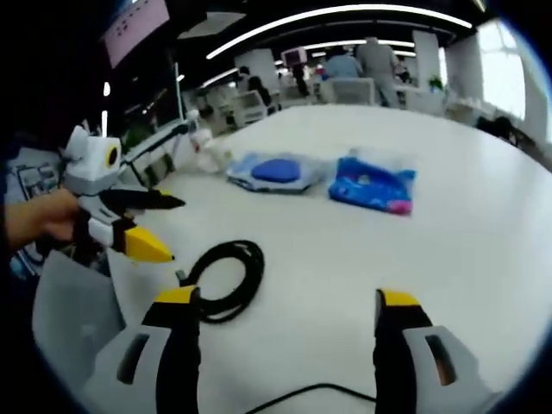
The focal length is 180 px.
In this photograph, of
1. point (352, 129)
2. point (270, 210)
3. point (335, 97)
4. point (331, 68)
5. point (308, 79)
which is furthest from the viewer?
point (308, 79)

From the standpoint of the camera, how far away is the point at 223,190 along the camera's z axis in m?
0.37

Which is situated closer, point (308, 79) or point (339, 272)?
point (339, 272)

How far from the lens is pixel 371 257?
7.33 inches

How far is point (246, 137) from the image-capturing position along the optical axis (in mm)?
653

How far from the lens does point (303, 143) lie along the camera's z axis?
0.48 m

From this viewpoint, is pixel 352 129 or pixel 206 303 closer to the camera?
pixel 206 303

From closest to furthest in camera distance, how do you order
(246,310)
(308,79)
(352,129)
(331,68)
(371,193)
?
1. (246,310)
2. (371,193)
3. (352,129)
4. (331,68)
5. (308,79)

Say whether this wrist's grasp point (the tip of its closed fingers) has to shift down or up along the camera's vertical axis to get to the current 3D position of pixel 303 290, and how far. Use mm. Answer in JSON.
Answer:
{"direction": "down", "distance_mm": 27}

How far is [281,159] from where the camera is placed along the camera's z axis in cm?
38.9

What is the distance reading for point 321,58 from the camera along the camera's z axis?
381.5cm

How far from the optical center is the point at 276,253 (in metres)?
0.22

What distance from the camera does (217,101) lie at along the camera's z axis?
4437mm

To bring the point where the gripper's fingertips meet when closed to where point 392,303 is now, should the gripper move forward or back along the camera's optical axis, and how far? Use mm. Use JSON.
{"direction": "back", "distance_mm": 57}

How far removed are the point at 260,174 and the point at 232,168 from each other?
0.08 metres

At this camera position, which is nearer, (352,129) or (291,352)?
(291,352)

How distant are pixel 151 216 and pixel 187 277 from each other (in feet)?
0.88

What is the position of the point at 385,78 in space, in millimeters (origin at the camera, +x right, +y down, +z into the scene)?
(1325, -1731, 1640)

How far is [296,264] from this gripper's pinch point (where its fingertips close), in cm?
7.6

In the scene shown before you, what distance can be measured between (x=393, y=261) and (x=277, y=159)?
1.005ft

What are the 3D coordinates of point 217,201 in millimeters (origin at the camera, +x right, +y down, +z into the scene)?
(-129, -18, 341)

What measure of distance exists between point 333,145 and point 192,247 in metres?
0.39

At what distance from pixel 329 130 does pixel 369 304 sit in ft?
1.71

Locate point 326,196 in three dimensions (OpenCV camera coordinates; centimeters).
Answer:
(6.7, -2.3, 28.5)

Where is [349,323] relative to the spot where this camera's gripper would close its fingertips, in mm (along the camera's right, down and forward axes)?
(49, 49, 10)

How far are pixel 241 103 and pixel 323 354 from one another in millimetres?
3192

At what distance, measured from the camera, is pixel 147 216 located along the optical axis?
373 mm
